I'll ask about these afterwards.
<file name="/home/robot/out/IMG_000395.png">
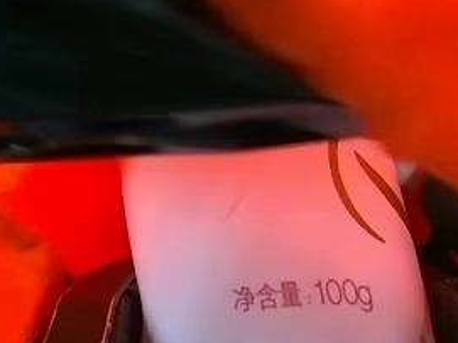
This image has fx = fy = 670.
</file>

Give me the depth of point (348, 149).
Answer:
roughly 8.5 cm
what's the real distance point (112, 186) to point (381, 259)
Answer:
roughly 4.0 cm
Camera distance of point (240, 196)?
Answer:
roughly 8.1 cm
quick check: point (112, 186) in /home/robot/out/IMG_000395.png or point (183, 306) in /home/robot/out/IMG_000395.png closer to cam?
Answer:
point (183, 306) in /home/robot/out/IMG_000395.png
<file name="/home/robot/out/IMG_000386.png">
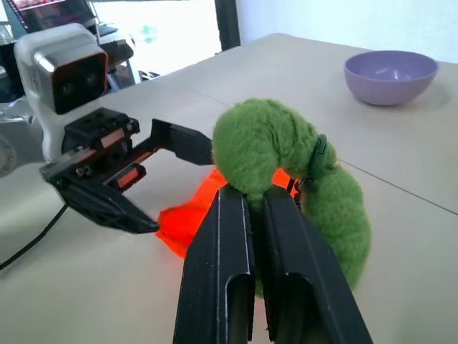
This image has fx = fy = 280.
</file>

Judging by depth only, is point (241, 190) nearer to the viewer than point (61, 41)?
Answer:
yes
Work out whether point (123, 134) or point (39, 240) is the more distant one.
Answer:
point (39, 240)
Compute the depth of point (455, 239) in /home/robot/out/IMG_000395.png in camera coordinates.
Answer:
roughly 9.2 cm
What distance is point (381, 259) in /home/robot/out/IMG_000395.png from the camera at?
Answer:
roughly 7.9 cm
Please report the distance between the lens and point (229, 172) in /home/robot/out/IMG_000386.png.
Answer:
roughly 8.9 cm
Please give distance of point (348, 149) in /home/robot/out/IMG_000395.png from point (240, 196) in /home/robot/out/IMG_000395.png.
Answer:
roughly 1.6 cm
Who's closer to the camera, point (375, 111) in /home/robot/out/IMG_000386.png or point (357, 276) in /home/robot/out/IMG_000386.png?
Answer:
point (357, 276) in /home/robot/out/IMG_000386.png
